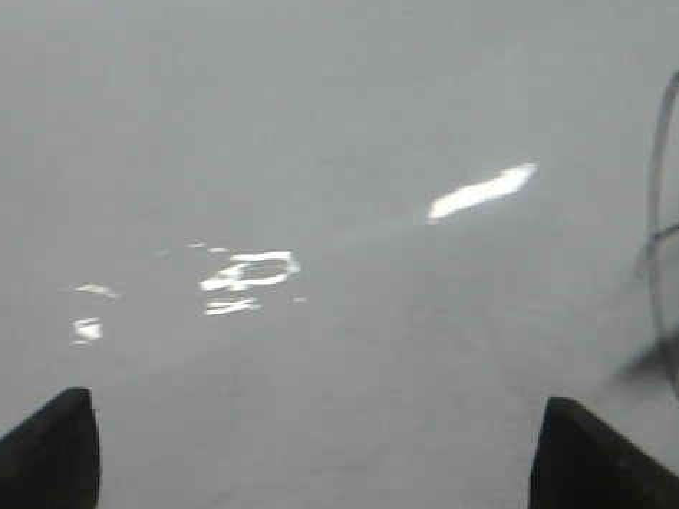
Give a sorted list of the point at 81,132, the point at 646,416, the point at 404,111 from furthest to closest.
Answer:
the point at 646,416 → the point at 404,111 → the point at 81,132

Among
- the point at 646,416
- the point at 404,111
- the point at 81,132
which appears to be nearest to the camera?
the point at 81,132

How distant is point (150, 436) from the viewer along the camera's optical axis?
18.7cm

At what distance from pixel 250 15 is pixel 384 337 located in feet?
0.336

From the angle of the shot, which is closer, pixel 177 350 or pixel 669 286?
pixel 177 350

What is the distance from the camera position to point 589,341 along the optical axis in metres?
0.250

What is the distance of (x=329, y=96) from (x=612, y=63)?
4.40 inches

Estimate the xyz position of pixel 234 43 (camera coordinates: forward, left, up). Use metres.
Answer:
(0.198, 0.030, 0.060)

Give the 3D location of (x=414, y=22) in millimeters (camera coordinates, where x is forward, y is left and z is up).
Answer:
(223, -23, 73)

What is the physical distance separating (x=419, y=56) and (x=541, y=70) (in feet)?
0.157

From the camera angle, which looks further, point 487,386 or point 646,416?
point 646,416

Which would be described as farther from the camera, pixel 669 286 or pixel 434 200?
pixel 669 286

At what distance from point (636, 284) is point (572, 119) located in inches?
2.52

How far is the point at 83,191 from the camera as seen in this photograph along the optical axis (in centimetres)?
18.1

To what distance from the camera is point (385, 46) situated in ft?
0.717

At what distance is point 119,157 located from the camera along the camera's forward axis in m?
0.185

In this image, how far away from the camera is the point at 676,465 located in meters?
0.264

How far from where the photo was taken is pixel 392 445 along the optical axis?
217 millimetres

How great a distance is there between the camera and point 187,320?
0.629 ft

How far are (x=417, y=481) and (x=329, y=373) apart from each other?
4.5 centimetres

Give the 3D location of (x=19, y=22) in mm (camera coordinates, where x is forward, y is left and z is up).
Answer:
(175, 80, 58)

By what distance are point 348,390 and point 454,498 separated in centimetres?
5.1

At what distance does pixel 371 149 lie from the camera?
0.216 m
